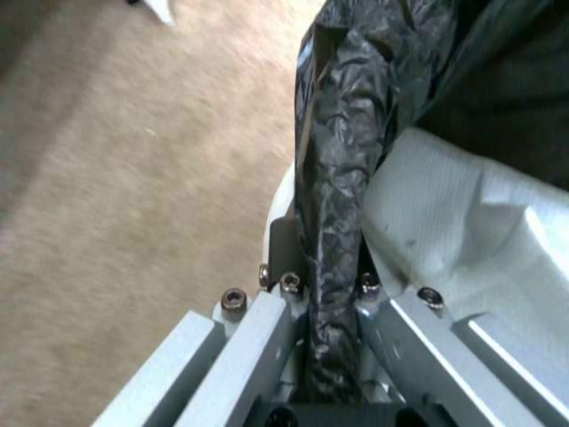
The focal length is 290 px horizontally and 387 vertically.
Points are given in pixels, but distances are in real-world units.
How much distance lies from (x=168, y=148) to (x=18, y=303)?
0.23 m

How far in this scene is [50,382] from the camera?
322 mm

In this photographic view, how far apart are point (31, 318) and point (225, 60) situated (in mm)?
393

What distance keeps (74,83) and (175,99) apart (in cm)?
15.9

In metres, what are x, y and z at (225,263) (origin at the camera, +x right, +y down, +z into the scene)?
(-0.075, 0.048, 0.377)

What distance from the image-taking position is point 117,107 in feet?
1.42

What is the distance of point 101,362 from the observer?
33.0 cm

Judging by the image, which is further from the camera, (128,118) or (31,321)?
(128,118)

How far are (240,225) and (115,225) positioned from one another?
0.17 meters

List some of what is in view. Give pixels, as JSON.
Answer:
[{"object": "black liner", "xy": [338, 147]}]

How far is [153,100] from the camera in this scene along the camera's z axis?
44.7 centimetres

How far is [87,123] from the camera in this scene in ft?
1.39

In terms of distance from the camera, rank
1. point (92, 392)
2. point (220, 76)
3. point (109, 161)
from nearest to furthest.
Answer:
point (92, 392)
point (109, 161)
point (220, 76)

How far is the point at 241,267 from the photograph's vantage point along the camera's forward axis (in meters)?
0.38

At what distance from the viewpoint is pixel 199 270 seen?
0.37 metres

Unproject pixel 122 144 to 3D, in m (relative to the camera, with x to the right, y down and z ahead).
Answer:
(-0.236, -0.077, 0.425)

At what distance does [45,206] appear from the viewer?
1.275 feet

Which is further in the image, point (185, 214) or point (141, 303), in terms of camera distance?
point (185, 214)
